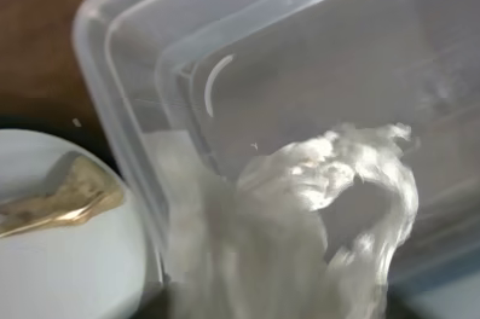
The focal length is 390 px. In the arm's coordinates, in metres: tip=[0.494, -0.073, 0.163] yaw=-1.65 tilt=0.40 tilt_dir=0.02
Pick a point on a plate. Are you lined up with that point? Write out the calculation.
Plate: pixel (5, 306)
Where the gripper would land: (286, 208)
Gap right in the image ≈ -0.190 m
Gap up in the image ≈ -0.070 m
Image right, in the arm's axes = (cos(yaw), sin(yaw)) = (cos(-1.65), sin(-1.65)) = (-0.079, -0.997)
Image up, in the arm's axes = (-sin(yaw), cos(yaw)) = (0.997, -0.079)
Move = gap right × image right + gap up × image up = -0.190 × (-0.079, -0.997) + (-0.070) × (0.997, -0.079) = (-0.055, 0.195) m
New position = tip + move = (0.494, -0.073) + (-0.055, 0.195) = (0.439, 0.122) m
Length of the move = √((-0.055)² + 0.195²) = 0.203 m
Lined up (within 0.02 m)? 0.203 ≥ 0.02, so no
